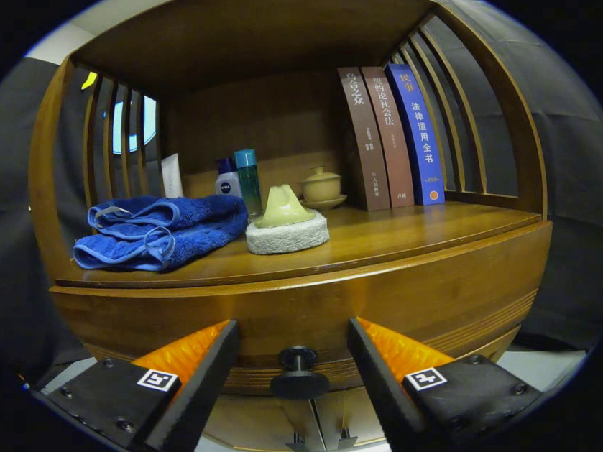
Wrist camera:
Q1. I need to know: is the drawer @ (290, 307) over 0.06 meters from the camera? Yes or no?
A1. Yes

Q2. Let me check the distance from the countertop @ (405, 238) to point (330, 90). Reply in plain English.
A2. Taking depth into account, the countertop @ (405, 238) and point (330, 90) are 0.453 meters apart.

Q3. Tell me the distance from the viewpoint to the countertop @ (405, 238). Reply in plain English.
A3. Along the camera's viewing axis, the countertop @ (405, 238) is 0.174 meters out.

Q4. Quick check: how far is the drawer @ (290, 307) from the folded towel @ (159, 231)? Reply in plain English.
A4. The straight-line distance between the drawer @ (290, 307) and the folded towel @ (159, 231) is 0.141 meters.

